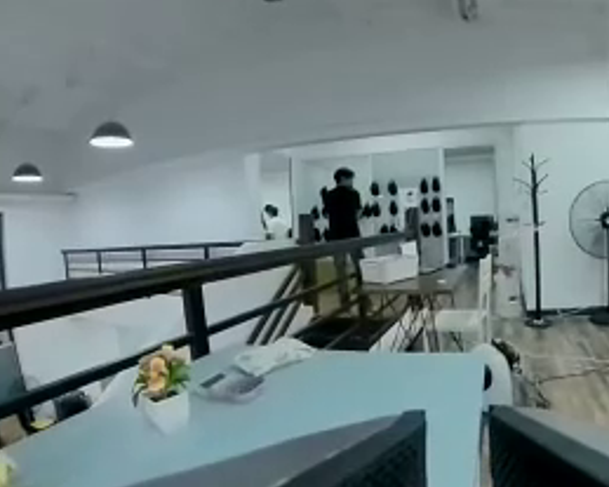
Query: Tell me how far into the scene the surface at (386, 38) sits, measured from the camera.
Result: The camera is separated from the surface at (386, 38) by 3.62 metres.
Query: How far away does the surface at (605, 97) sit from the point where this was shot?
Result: In this image, the depth of the surface at (605, 97) is roughly 2.48 metres.
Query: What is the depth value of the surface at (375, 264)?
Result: The z-distance from the camera to the surface at (375, 264) is 2.22 metres.
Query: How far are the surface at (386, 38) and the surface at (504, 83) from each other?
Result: The straight-line distance between the surface at (386, 38) and the surface at (504, 83) is 1.44 metres.
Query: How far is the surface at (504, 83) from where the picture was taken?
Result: The distance from the camera to the surface at (504, 83) is 3.03 metres.
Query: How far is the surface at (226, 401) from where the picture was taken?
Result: Measured from the camera, the surface at (226, 401) is 0.77 metres away.
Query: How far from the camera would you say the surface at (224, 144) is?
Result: The estimated depth of the surface at (224, 144) from the camera is 4.72 metres.
